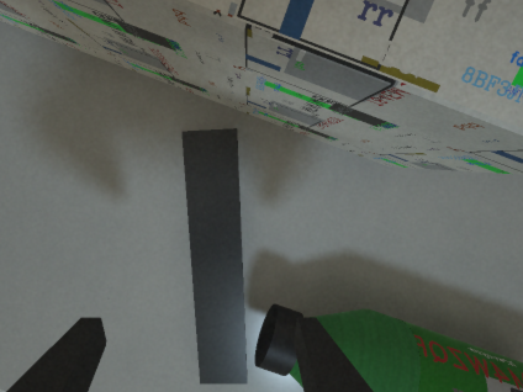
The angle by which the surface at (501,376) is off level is 61°.
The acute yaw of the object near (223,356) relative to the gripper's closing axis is 87°.
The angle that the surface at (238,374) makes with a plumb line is 90°.
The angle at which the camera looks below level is 83°.
